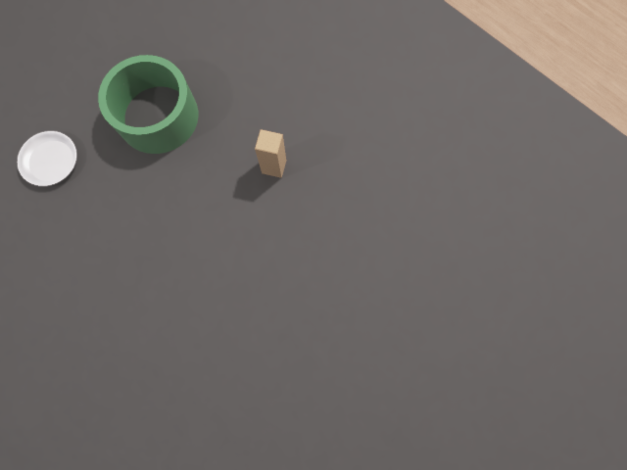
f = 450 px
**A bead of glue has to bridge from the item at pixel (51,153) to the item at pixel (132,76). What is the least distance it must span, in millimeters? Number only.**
48

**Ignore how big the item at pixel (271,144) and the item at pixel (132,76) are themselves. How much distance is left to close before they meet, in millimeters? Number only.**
88

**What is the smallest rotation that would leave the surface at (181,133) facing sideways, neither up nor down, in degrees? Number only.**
0

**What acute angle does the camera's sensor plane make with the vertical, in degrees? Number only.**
77

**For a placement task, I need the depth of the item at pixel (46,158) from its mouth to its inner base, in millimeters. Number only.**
8

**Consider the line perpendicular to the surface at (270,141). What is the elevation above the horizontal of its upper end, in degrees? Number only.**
90

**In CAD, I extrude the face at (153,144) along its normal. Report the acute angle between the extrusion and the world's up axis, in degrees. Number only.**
90

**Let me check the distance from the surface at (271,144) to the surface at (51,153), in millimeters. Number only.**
259

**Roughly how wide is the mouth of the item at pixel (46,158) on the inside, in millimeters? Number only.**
61

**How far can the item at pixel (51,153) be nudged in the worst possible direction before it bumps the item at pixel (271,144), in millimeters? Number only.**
202

